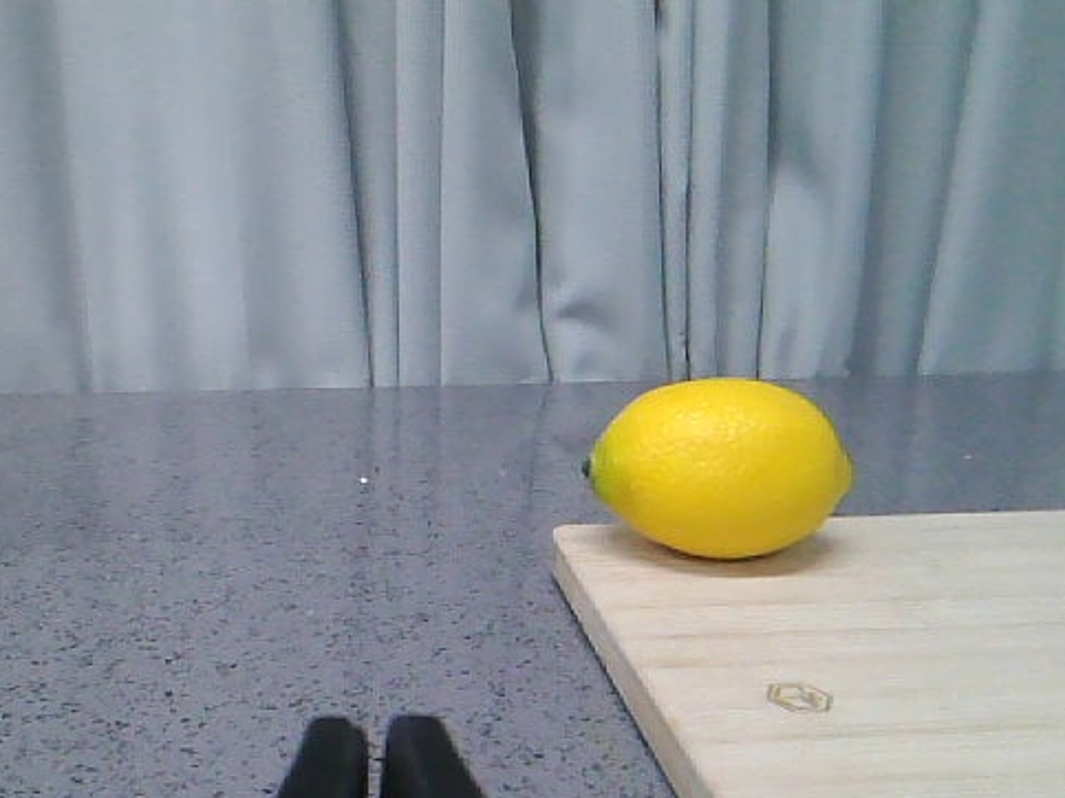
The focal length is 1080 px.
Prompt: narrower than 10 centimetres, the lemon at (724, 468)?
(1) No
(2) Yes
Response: (2)

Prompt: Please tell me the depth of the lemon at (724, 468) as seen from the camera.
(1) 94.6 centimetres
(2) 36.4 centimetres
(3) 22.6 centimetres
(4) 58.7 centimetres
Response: (2)

